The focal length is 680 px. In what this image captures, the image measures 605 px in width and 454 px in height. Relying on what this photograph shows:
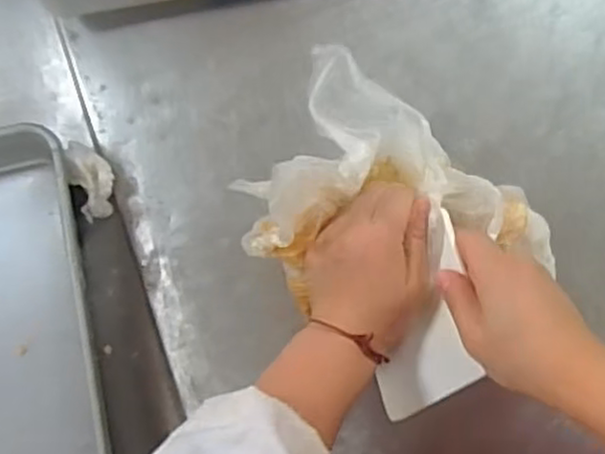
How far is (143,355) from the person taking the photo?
1.760ft

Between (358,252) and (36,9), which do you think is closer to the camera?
(358,252)

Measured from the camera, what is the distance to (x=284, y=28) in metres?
0.507

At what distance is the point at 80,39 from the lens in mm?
527

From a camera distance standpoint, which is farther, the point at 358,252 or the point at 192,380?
the point at 192,380

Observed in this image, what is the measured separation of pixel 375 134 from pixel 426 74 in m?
0.082

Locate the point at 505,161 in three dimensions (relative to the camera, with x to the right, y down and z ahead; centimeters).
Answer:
(14.8, -4.7, 48.2)

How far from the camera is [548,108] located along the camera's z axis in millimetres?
482

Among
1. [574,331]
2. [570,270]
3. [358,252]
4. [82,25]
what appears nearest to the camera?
[574,331]

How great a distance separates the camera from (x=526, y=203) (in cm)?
46.5

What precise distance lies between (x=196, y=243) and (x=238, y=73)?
0.423 feet

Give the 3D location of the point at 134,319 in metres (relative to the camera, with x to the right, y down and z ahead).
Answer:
(-0.120, 0.065, 0.536)

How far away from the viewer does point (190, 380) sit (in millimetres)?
513

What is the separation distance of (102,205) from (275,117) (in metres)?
0.138

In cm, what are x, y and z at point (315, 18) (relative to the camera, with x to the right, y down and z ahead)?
(0.9, -15.6, 50.3)

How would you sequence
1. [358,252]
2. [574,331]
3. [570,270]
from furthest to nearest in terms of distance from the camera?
[570,270]
[358,252]
[574,331]

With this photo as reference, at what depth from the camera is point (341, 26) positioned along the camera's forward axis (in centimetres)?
49.9

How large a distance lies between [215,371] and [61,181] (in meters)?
0.168

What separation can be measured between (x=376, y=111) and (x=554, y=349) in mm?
185

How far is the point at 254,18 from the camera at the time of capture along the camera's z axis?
0.510 metres

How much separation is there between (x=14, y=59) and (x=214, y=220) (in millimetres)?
202

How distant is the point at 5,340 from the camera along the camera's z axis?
531mm

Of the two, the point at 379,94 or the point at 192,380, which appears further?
the point at 192,380
